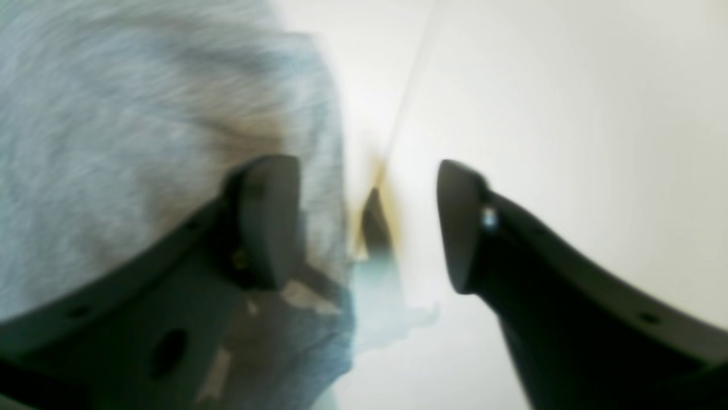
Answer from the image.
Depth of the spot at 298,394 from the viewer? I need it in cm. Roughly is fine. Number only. 19
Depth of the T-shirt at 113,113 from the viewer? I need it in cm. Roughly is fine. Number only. 16
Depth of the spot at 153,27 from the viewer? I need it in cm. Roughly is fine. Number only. 16
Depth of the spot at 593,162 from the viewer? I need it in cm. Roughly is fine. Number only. 23
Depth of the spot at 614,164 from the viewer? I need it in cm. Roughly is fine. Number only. 23
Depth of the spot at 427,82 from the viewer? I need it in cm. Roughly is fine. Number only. 20
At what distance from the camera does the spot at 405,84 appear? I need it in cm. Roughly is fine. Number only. 19
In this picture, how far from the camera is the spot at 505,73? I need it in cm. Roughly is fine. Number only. 21
